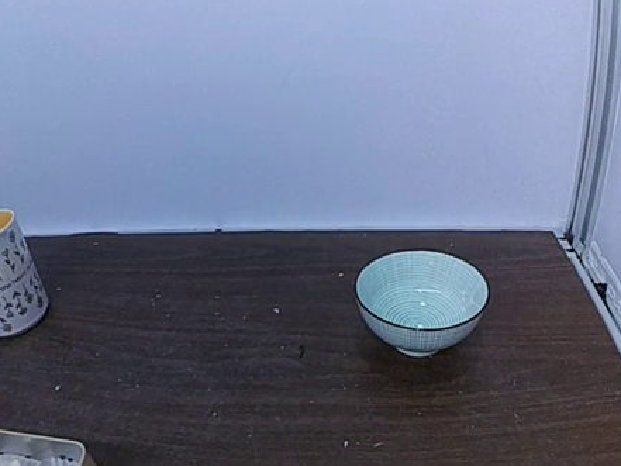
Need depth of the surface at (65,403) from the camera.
36.5 cm or so.

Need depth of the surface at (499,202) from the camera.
58.3 cm or so.

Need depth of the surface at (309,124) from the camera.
56.6 cm or so.

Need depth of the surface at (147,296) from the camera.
50.2 cm or so.

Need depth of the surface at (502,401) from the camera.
34.0 cm or so.

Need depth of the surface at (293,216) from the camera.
62.8 cm or so.

